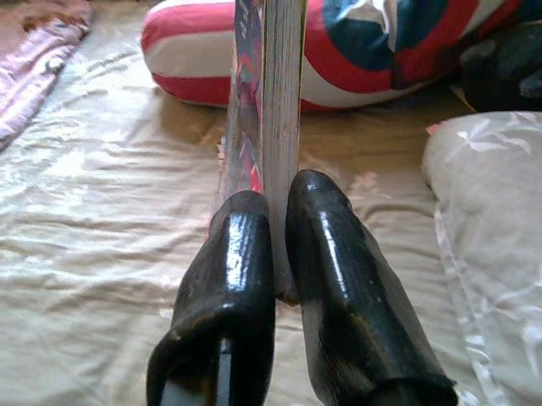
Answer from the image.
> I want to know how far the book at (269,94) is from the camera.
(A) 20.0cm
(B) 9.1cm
(B) 9.1cm
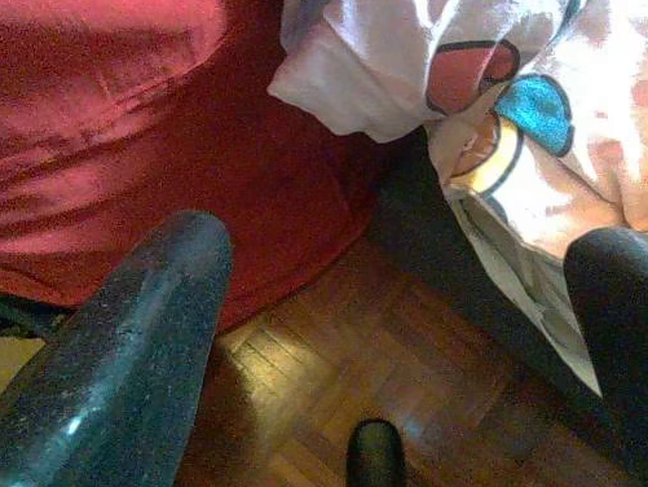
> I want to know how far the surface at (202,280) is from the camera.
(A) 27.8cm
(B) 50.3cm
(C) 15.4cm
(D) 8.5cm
(D) 8.5cm
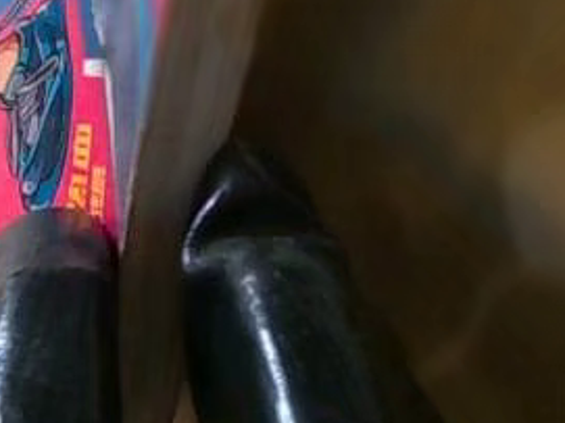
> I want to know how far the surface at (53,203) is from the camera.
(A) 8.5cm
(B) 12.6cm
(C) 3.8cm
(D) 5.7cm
(B) 12.6cm
